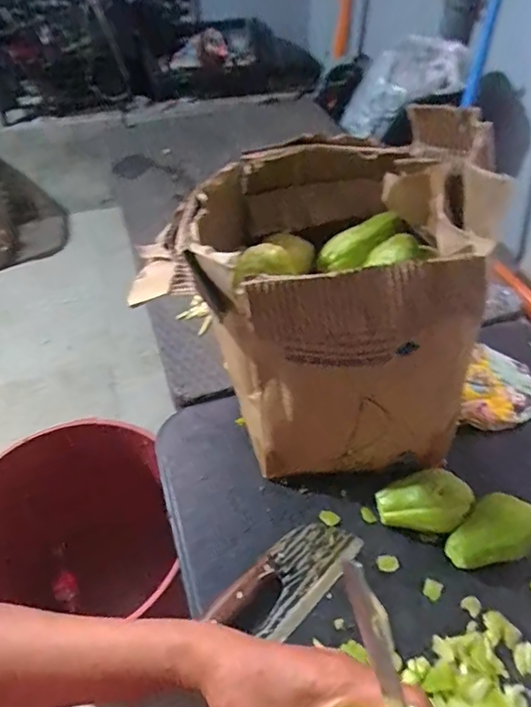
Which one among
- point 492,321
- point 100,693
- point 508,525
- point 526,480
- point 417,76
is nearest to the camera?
point 100,693

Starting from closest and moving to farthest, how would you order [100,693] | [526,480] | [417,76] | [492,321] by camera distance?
[100,693]
[526,480]
[492,321]
[417,76]

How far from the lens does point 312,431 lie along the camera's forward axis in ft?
2.433

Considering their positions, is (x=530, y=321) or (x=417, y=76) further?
(x=417, y=76)

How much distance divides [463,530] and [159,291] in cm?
48.4

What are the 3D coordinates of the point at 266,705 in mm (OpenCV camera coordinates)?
(1, 203, 298)

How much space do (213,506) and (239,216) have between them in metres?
0.499

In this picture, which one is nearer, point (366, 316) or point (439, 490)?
point (366, 316)

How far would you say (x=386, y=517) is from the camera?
68.9 centimetres

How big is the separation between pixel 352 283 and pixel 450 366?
0.694 ft

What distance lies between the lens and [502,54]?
1643 mm

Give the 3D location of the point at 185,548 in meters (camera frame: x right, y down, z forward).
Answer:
(-0.110, 0.266, 0.704)

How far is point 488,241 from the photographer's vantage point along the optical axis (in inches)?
21.04

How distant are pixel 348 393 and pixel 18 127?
2.424 metres

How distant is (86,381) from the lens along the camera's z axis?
172.7 cm

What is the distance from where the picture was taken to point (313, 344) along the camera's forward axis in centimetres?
57.5

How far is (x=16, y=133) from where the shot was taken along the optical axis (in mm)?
2406

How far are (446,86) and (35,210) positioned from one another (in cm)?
204.1

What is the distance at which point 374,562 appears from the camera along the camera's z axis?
68.7cm

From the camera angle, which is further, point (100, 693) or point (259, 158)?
point (259, 158)

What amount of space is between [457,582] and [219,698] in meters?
0.464

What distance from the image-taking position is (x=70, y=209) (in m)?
2.548

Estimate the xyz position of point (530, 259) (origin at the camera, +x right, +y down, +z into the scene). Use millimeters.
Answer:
(907, -321, 1762)
